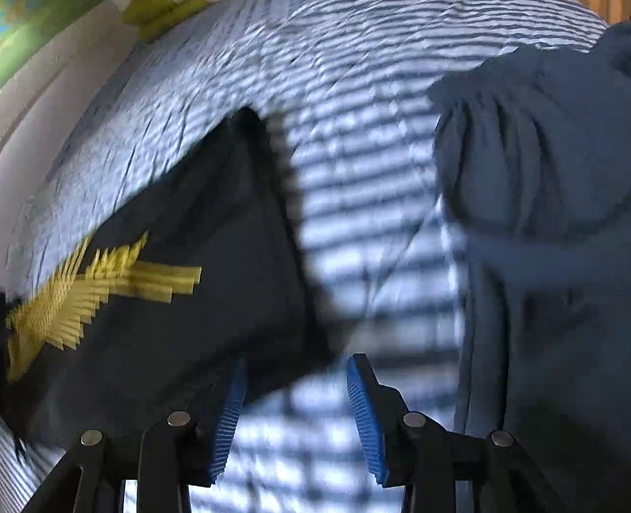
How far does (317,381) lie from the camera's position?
140mm

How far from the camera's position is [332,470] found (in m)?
0.118

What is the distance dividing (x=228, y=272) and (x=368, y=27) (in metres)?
0.303

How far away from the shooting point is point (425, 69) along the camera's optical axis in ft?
0.647

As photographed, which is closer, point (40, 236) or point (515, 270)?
point (515, 270)

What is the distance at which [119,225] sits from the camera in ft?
0.809

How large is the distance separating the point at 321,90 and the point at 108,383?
28.9cm

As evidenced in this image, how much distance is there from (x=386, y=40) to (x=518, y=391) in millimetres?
301

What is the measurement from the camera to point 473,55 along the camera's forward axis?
185 mm

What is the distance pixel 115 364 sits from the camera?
0.597 ft

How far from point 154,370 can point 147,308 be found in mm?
46

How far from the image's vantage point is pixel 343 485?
113mm

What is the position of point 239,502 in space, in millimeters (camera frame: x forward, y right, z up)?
(123, -40, -135)

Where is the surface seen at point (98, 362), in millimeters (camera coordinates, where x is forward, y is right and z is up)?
(190, -177, -83)

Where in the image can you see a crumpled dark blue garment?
(562, 238)

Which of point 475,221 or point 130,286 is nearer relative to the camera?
point 475,221

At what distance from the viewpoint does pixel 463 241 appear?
0.438 ft

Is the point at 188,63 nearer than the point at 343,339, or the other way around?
the point at 343,339
